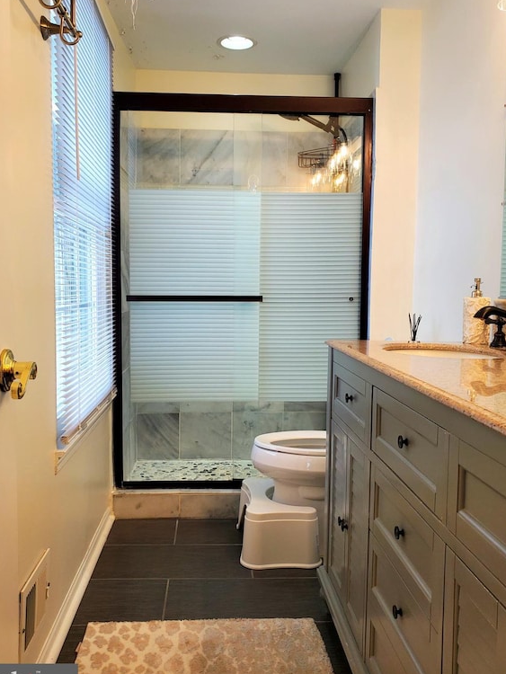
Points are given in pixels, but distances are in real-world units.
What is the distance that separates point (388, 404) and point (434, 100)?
5.62ft

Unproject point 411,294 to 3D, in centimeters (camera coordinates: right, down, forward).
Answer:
(82, -22, 258)

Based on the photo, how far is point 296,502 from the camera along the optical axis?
2.26m

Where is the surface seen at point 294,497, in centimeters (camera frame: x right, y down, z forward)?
(19, 72, 226)

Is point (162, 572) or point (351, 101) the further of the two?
point (351, 101)

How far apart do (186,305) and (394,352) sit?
1.48 metres

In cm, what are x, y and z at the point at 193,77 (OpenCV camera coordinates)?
(-37, -161, 302)

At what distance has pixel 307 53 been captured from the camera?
280cm

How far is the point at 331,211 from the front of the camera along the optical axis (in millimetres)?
2727

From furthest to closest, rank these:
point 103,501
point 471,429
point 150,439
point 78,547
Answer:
point 150,439 → point 103,501 → point 78,547 → point 471,429

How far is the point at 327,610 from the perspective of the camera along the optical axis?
1.85 m

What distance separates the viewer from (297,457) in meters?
2.20

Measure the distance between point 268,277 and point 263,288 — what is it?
0.07 metres

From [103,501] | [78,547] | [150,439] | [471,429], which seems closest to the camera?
[471,429]

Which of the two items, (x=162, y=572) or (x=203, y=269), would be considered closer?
(x=162, y=572)

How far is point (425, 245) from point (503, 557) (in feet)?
6.18

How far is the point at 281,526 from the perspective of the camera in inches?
84.7

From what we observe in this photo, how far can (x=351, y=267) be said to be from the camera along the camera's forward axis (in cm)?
272

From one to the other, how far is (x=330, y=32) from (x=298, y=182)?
0.77 metres

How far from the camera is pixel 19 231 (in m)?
1.24

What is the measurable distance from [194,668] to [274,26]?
2.78 metres

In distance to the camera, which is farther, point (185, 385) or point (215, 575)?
point (185, 385)

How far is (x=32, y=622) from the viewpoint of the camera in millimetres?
1365
